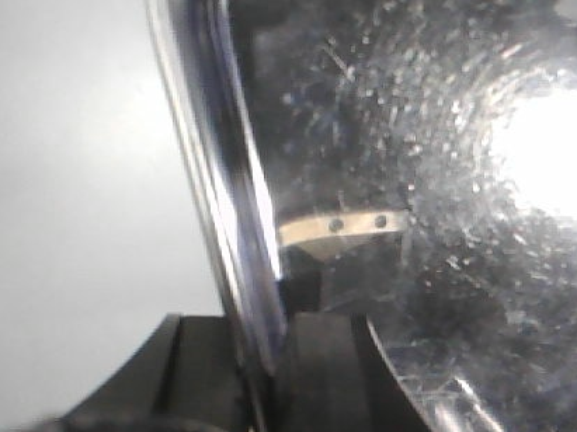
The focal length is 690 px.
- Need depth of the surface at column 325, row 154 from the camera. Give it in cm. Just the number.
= 15.4
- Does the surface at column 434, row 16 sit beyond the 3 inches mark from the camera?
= yes
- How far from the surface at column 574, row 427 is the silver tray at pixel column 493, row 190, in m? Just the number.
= 0.070
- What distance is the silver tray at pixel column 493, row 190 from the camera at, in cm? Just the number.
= 16.4
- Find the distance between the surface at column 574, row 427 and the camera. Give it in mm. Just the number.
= 186
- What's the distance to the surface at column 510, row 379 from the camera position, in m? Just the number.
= 0.178
